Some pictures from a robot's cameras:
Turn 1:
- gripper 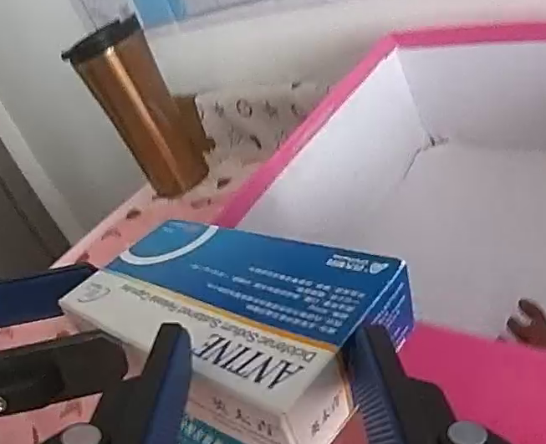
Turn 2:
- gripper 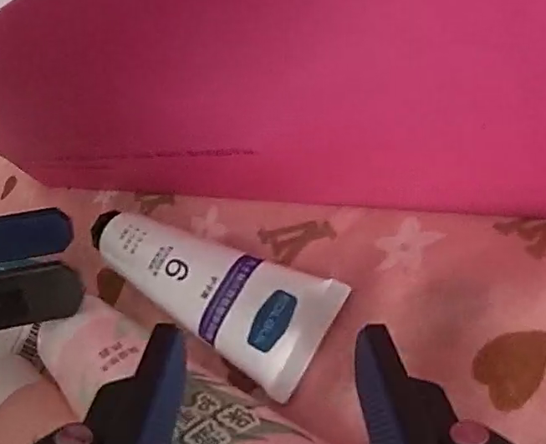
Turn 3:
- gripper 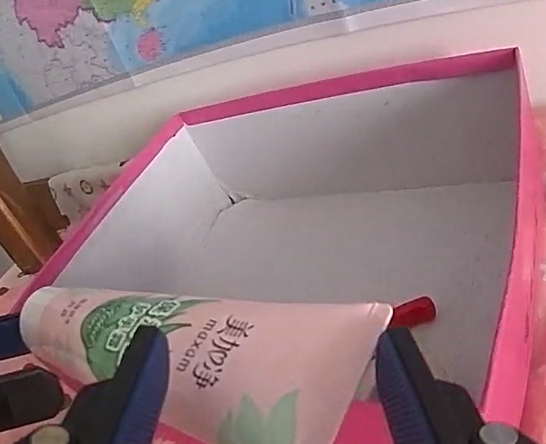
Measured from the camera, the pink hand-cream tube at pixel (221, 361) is 12.3 centimeters away.
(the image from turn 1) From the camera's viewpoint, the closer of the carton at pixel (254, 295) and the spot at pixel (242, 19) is the carton at pixel (254, 295).
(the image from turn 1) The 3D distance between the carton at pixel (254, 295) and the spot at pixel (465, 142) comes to 31.4 centimeters.
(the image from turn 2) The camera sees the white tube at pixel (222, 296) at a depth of 14.8 centimeters.
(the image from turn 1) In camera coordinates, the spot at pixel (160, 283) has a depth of 15.9 centimeters.
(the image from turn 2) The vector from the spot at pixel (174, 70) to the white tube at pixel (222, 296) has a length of 6.5 centimeters.
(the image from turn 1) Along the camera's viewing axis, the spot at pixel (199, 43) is 59.3 centimeters out.
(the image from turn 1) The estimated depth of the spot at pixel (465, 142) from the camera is 39.5 centimeters.
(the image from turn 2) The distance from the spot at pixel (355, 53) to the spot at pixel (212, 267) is 8.3 centimeters.
